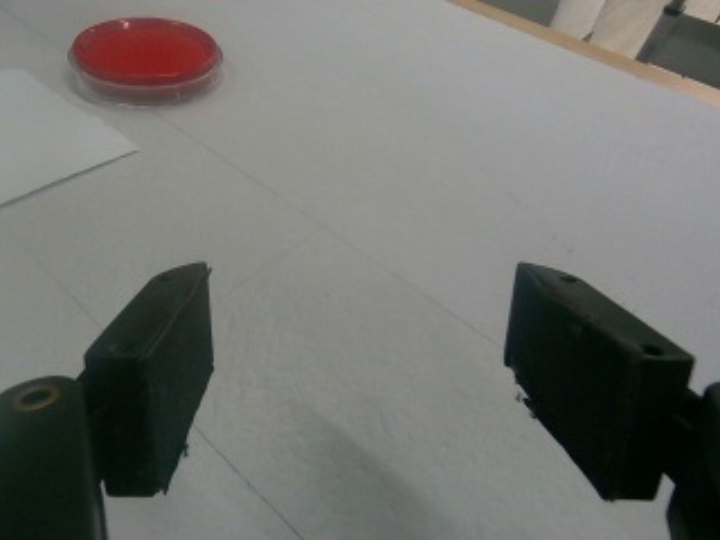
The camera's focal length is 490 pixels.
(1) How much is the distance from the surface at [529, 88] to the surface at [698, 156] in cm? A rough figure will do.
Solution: 10
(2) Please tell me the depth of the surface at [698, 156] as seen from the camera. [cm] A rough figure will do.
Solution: 30
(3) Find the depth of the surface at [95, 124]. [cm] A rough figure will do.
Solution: 22
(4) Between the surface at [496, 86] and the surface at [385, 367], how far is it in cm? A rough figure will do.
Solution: 24
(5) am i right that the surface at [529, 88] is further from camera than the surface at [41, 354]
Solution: Yes.
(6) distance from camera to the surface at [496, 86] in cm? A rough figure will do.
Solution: 32
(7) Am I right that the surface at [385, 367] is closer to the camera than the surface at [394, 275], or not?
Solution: Yes.
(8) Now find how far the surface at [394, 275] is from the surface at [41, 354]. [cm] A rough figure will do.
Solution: 12
